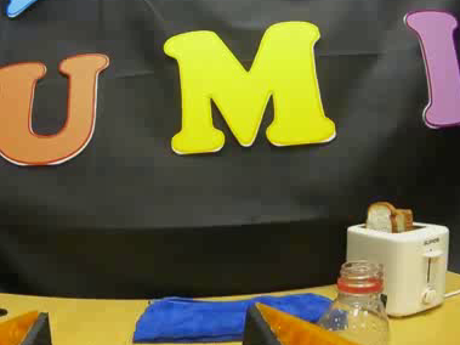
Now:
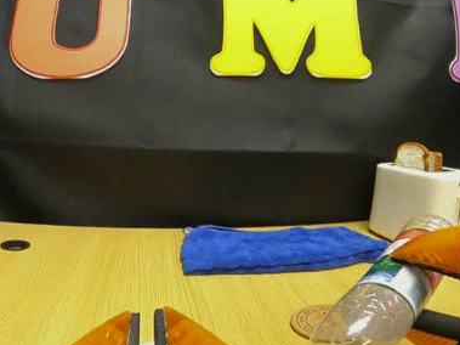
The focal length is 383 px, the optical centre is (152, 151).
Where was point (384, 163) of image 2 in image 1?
[354, 226]
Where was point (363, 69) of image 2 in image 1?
[326, 132]
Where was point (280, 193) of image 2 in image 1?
[249, 263]
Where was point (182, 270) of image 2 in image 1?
[132, 338]
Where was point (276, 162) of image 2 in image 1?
[241, 233]
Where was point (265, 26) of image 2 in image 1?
[222, 100]
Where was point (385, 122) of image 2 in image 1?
[356, 181]
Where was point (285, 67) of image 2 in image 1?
[245, 140]
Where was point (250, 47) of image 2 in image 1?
[209, 124]
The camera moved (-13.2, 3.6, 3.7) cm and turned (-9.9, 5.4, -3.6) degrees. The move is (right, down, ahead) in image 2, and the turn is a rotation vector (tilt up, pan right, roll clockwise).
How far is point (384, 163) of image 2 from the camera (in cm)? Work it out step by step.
In image 1: (354, 226)
Lens distortion: too large to triangulate
Estimated depth ≈ 62.4 cm
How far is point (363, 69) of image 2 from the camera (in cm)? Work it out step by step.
In image 1: (326, 132)
Lens distortion: too large to triangulate
Estimated depth ≈ 63.7 cm
